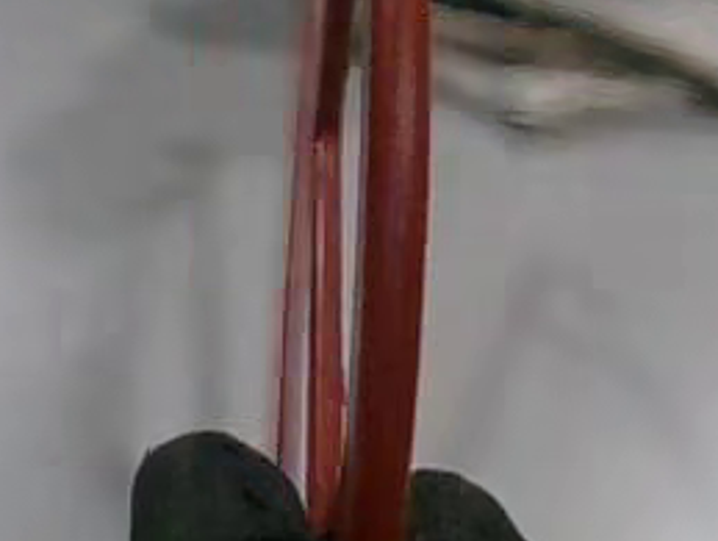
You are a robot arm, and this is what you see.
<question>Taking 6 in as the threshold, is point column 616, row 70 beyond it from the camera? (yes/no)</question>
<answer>yes</answer>
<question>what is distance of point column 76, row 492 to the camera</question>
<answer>Its depth is about 21.0 cm.</answer>
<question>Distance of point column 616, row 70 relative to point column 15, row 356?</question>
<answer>Approximately 20.3 cm.</answer>
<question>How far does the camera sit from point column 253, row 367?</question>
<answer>Depth: 24.5 cm.</answer>
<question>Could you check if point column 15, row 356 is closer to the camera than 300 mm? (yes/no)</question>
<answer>yes</answer>
